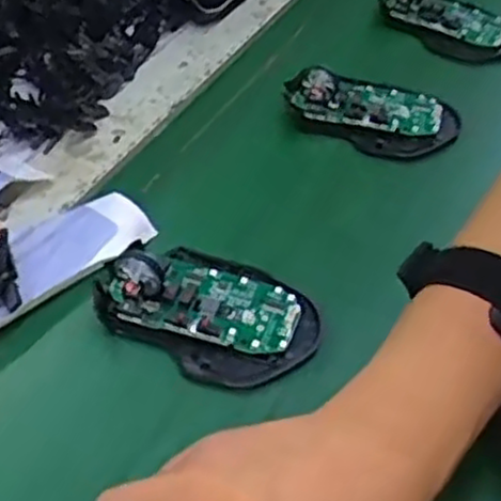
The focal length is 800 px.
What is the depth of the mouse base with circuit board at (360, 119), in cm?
53.8
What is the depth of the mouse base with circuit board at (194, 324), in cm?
41.0
